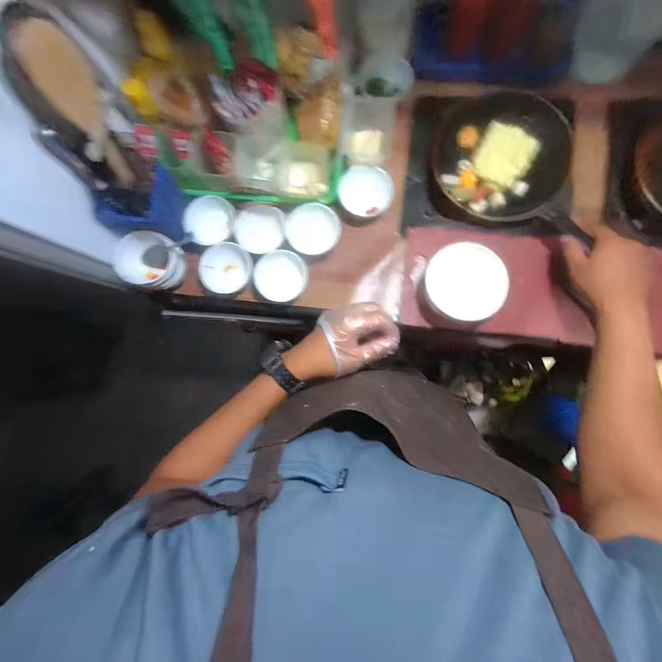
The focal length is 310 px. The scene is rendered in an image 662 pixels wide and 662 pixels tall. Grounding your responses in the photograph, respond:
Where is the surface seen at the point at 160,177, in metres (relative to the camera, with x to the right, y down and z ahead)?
(-0.279, -0.251, 0.512)

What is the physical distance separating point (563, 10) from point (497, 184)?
0.276 meters

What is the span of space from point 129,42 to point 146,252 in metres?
0.333

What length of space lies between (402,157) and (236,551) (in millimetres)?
626

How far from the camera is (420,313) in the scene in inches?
23.17

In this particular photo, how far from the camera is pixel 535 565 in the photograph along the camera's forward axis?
183 millimetres

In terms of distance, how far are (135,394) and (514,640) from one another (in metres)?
0.591

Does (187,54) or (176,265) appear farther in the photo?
(187,54)

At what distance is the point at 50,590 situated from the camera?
0.169m

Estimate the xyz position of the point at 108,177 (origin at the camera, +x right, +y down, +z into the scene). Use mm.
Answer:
(-331, -228, 465)

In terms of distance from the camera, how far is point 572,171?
1.998ft

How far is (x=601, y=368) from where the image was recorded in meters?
0.420

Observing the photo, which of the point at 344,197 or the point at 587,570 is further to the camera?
the point at 344,197

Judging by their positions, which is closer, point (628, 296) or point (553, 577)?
point (553, 577)

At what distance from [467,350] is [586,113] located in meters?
0.807

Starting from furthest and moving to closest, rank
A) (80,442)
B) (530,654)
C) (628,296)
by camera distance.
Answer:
1. (80,442)
2. (628,296)
3. (530,654)

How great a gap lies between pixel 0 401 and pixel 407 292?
57.7 centimetres

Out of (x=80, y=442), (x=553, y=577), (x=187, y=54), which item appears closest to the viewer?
(x=553, y=577)

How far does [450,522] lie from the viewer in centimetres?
20.1

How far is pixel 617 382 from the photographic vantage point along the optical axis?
401 mm

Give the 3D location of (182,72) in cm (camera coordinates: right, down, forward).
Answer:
(-23.4, -40.7, 49.3)

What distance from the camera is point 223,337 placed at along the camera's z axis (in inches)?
30.16

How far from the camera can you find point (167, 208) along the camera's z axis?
21.13 inches
